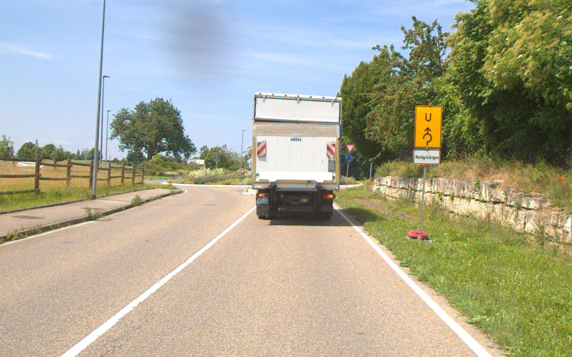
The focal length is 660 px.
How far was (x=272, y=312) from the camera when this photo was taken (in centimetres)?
743

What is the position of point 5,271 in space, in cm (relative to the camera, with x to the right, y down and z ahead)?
(-416, 131, 1007)

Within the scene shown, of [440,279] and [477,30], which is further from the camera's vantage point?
[477,30]

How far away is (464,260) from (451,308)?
334 cm

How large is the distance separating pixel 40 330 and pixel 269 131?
41.1 feet

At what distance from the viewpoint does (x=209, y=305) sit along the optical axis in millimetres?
7894

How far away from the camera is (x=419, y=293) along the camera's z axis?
28.4 ft

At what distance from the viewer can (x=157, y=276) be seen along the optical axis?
977 centimetres

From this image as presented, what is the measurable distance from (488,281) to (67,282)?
5793 mm

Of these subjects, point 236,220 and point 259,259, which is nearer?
point 259,259

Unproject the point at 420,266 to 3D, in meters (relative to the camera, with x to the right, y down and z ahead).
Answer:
(2.14, 1.33, 10.43)

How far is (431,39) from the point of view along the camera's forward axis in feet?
93.5

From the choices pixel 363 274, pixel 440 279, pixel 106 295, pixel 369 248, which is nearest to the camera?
pixel 106 295

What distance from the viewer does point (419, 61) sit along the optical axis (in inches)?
1100

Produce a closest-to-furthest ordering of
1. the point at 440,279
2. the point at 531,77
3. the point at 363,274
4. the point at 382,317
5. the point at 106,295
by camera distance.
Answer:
the point at 382,317, the point at 106,295, the point at 440,279, the point at 363,274, the point at 531,77

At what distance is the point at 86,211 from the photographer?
21.2m

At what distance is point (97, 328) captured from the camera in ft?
21.9

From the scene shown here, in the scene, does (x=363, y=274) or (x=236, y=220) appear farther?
(x=236, y=220)

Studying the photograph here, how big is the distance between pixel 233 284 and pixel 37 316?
2825 mm

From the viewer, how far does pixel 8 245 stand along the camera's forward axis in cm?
1308

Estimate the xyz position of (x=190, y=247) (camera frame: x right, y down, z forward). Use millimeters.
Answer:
(-1949, 1351, 13674)

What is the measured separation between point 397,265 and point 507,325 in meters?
4.83

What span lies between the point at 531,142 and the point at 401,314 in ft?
45.9
